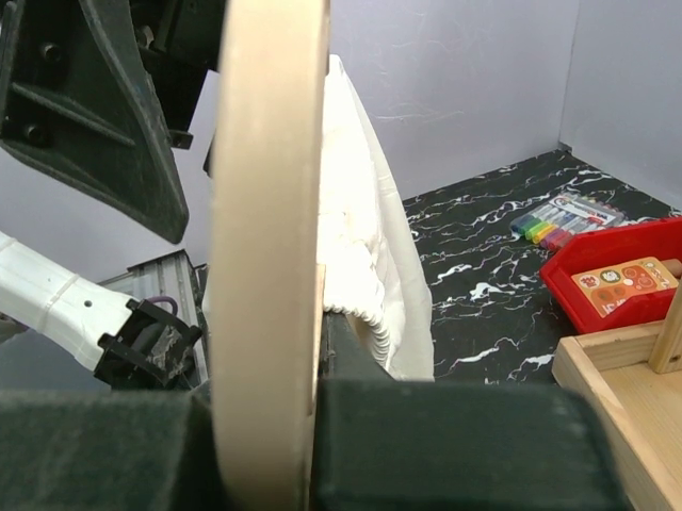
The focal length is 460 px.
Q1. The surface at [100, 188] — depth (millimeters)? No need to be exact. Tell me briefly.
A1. Somewhere near 162mm.

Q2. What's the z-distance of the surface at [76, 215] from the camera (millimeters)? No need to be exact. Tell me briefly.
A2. I'd say 675mm.

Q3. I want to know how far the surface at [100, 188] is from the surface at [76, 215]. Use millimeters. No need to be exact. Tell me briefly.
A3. It comes to 599mm.

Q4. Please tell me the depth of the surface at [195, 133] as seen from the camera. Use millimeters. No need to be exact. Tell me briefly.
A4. 667mm.

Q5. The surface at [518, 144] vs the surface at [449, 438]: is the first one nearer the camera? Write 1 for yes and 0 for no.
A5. 0

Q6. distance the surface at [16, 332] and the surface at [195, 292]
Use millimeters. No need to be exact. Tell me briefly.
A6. Roughly 271mm in a straight line.

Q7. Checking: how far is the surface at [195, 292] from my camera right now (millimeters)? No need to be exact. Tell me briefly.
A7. That's 695mm.

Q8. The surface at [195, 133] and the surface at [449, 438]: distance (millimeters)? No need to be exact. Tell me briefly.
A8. Looks like 698mm.

